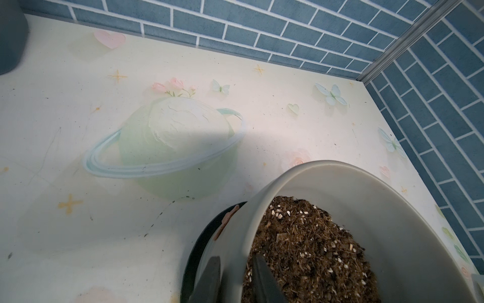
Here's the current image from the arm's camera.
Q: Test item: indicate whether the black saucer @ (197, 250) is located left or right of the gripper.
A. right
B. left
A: B
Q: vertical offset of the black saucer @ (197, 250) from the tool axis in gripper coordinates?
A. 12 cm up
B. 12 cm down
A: B
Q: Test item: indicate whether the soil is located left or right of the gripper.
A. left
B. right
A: B
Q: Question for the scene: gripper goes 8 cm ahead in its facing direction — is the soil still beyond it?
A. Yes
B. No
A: B
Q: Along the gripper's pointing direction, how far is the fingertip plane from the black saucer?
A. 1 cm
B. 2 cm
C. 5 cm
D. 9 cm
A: D
